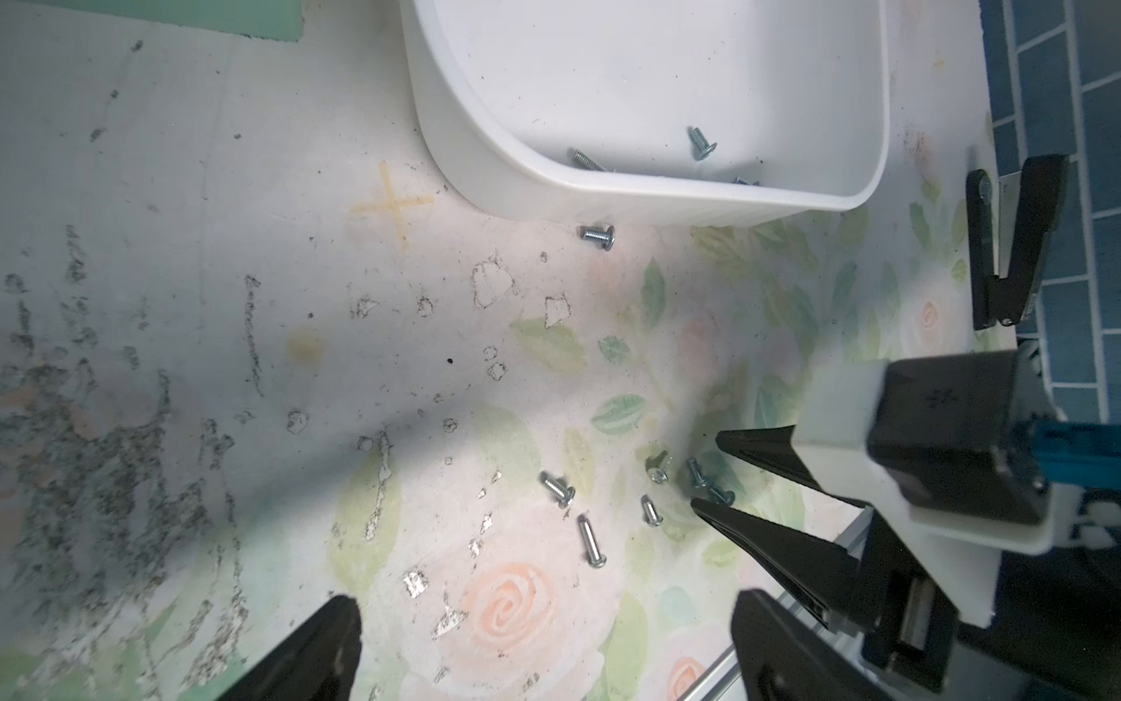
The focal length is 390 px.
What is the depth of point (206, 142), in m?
0.135
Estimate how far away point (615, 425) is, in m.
0.214
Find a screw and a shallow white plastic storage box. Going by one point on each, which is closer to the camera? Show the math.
Screw: at (597, 558), depth ≈ 20.7 cm
Shallow white plastic storage box: at (539, 79), depth ≈ 18.7 cm
Compare the depths: 18.7 < 20.7
Closer: shallow white plastic storage box
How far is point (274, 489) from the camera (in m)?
0.146
